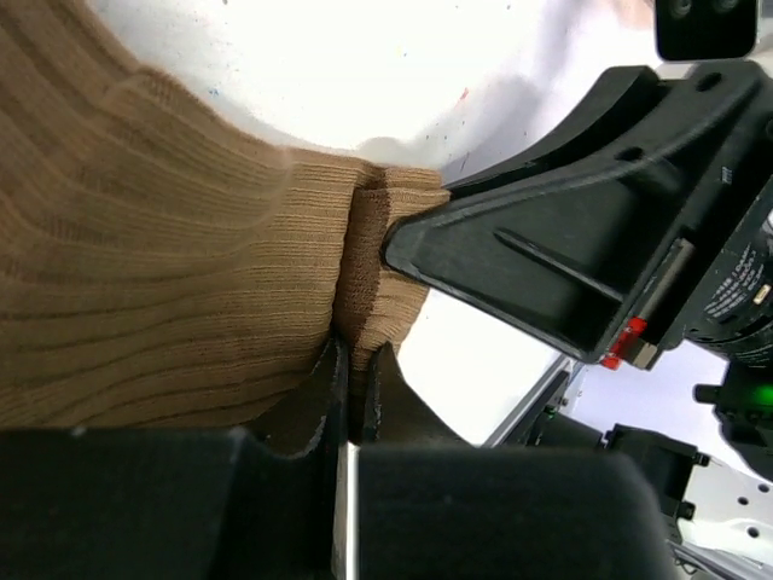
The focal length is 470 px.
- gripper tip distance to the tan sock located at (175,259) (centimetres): 6.8
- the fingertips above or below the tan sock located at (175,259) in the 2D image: below
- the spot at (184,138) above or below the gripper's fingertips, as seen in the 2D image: above
